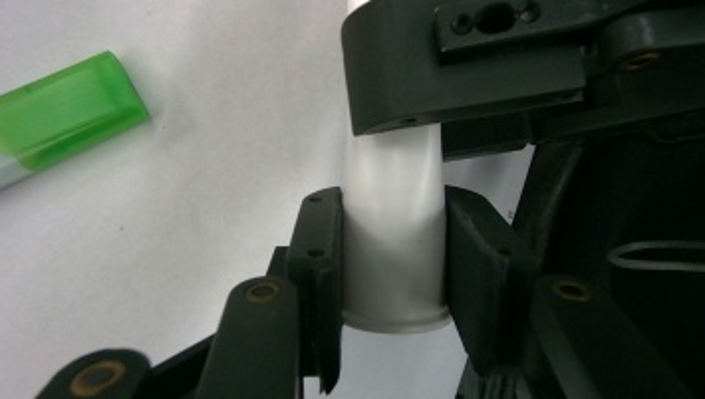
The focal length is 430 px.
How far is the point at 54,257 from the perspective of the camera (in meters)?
0.145

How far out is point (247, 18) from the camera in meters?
0.154

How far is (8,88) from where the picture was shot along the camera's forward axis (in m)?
0.140

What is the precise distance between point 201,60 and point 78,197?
0.207 feet

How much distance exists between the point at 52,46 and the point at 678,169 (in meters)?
0.263

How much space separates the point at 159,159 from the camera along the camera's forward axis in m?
0.151

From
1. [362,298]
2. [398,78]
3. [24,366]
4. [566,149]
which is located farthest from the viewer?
[566,149]

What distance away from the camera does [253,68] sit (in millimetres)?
156

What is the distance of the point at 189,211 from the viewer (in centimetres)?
15.4

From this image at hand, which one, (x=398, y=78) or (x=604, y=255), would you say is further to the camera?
(x=604, y=255)

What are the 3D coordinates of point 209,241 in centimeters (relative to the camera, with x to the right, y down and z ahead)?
(-5.1, 1.5, 15.6)

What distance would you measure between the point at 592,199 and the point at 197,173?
0.169 metres

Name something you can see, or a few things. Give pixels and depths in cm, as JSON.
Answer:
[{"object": "green-capped marker", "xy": [42, 128], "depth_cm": 13.0}, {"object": "white tube", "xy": [392, 253], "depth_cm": 8.0}]

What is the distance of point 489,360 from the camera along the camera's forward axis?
0.222 feet

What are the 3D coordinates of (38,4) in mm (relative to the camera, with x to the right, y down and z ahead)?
(-103, -64, 141)

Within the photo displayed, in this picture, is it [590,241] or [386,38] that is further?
[590,241]

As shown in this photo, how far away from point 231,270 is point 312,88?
7.4 cm

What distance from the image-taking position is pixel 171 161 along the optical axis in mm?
152
